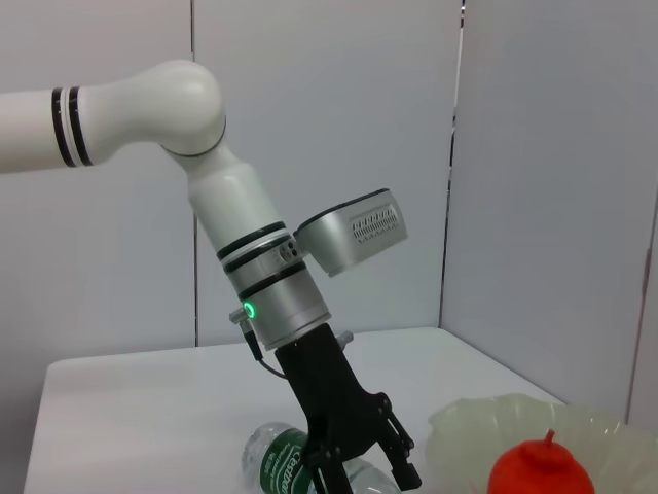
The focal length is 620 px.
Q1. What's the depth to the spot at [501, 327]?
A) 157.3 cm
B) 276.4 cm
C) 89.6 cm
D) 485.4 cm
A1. C) 89.6 cm

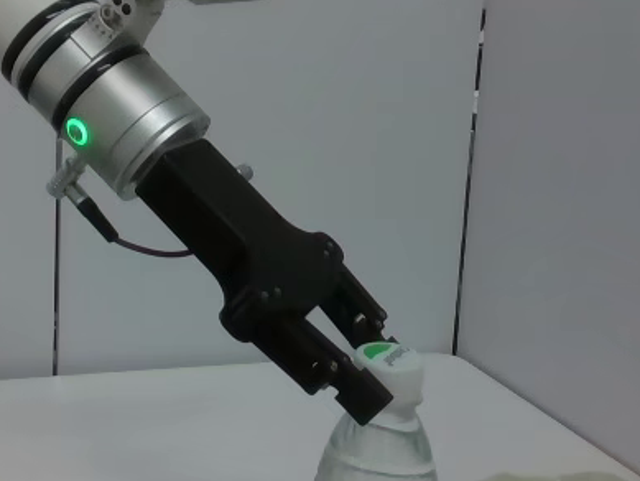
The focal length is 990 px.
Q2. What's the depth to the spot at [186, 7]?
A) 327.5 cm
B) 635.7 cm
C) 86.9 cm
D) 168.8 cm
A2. C) 86.9 cm

